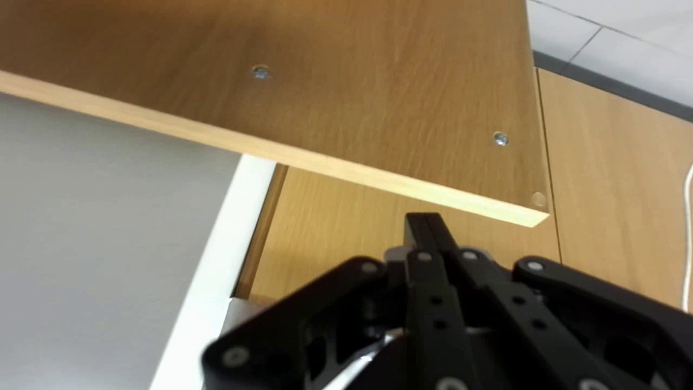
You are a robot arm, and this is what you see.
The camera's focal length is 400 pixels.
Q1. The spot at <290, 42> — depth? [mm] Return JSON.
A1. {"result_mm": 253}

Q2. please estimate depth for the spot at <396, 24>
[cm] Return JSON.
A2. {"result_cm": 28.8}

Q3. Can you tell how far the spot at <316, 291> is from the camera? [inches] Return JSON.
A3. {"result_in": 4.3}

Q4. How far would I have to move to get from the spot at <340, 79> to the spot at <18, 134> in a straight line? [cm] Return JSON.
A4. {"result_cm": 20.0}

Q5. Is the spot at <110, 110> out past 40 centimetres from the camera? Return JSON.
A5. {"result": false}

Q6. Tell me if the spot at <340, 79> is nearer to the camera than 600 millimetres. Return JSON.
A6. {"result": true}

